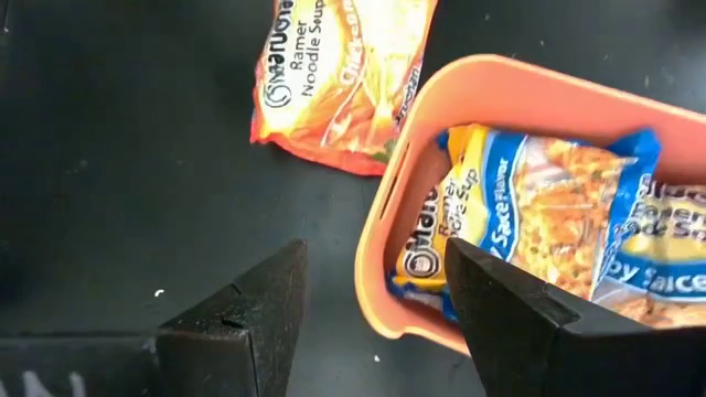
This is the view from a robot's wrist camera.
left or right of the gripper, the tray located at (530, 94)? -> Right.
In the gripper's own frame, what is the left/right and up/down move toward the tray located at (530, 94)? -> 8.0 cm right; 4.1 cm up.
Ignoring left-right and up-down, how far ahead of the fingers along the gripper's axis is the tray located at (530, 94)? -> About 9.2 cm.
